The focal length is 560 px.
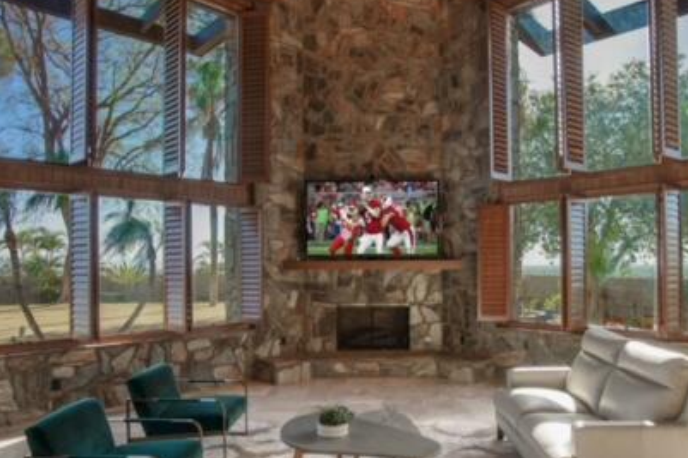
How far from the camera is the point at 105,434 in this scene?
127 inches

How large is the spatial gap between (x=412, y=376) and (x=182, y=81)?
169 inches

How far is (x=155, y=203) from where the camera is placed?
6.25m

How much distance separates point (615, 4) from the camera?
5905mm

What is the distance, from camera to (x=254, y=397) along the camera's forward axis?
590cm

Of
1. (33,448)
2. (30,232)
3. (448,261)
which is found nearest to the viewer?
(33,448)

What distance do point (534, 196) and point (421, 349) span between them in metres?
2.39

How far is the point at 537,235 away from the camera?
21.0 feet

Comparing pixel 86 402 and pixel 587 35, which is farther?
pixel 587 35

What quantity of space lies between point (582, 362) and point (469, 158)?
3436 millimetres

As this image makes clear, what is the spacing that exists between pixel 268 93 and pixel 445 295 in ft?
10.9

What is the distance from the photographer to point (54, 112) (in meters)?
5.57

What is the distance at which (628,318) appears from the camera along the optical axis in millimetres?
5572

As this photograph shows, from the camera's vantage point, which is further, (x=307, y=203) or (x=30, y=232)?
(x=307, y=203)

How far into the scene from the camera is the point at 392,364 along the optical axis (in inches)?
269

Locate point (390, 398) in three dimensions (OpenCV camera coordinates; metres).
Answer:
(0.49, 1.78, 5.78)

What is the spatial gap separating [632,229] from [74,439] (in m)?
5.24

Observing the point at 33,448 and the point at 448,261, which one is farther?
the point at 448,261

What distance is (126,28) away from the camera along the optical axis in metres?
6.14

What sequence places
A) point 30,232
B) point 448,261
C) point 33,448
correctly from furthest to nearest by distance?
point 448,261
point 30,232
point 33,448

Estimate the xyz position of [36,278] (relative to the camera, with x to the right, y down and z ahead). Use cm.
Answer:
(-283, 47, 539)

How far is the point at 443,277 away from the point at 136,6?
15.3 feet

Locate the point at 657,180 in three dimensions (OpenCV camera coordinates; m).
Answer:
(3.02, -0.46, 5.24)
